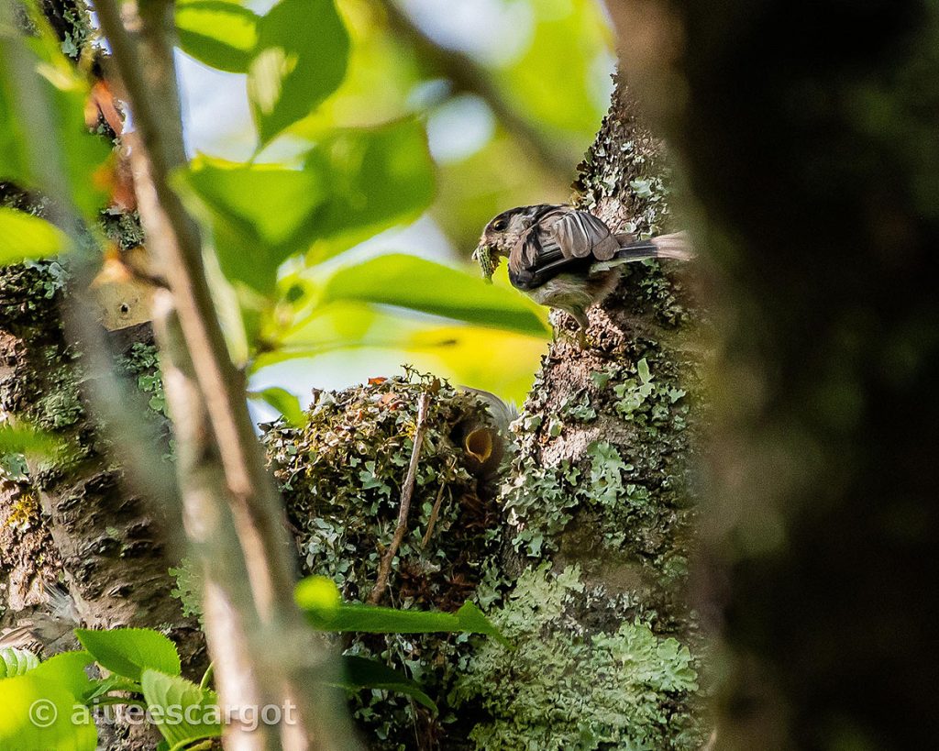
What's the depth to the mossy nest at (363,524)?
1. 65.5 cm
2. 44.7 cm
1.

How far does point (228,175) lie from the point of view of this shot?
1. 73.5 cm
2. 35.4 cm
2.

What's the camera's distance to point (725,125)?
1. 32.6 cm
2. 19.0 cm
1.

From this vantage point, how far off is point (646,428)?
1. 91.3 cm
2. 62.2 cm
2.

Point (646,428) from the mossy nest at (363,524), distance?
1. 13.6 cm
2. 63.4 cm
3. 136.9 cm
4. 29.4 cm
1.

